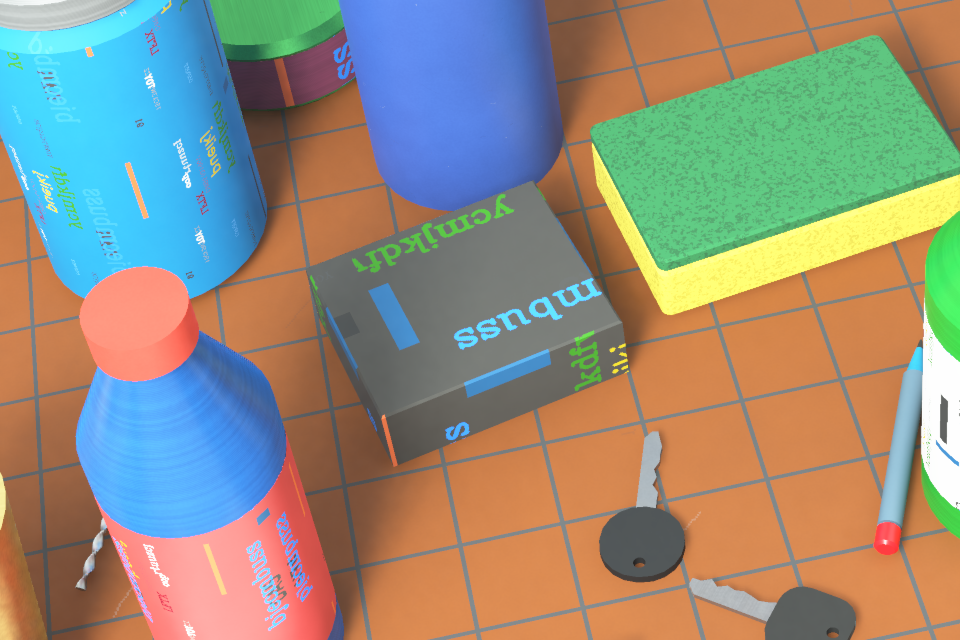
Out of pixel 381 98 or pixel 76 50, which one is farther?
pixel 381 98

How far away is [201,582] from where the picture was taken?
0.683m

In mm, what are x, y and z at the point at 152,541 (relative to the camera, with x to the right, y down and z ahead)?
(-93, 63, 670)

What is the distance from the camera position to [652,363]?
2.669ft

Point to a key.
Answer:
(786, 614)

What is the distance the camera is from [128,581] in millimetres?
781

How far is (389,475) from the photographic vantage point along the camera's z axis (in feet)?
2.612

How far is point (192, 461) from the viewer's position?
2.135ft

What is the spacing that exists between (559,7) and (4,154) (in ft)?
0.744

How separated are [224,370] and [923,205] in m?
0.287

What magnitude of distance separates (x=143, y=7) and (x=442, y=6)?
0.102 metres

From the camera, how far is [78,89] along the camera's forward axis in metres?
0.771

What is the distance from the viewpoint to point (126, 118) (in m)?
0.784

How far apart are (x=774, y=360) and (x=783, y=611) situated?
105 millimetres

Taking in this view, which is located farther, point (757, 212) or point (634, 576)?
point (757, 212)

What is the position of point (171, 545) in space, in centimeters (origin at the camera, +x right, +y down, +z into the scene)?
(-8.8, 6.4, 67.0)

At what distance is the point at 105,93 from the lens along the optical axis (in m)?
0.774

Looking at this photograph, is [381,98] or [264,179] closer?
[381,98]
